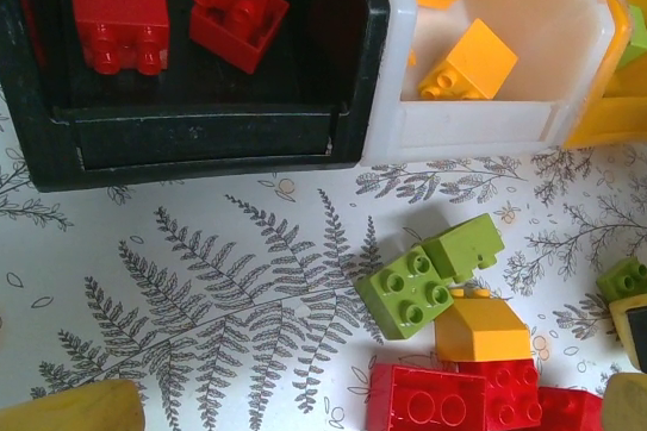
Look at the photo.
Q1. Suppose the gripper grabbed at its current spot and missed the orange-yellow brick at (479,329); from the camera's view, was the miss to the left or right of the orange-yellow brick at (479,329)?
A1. left

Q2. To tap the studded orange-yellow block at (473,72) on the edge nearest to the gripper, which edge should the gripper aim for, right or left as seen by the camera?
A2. left

